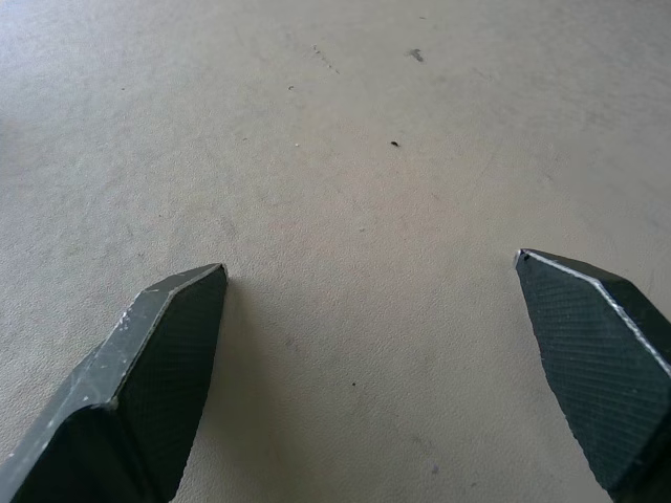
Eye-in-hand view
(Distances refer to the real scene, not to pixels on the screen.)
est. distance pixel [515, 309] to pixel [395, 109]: 8.1 cm
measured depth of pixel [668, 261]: 11.5 cm
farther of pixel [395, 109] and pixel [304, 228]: Pixel [395, 109]
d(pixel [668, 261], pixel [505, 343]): 6.0 cm
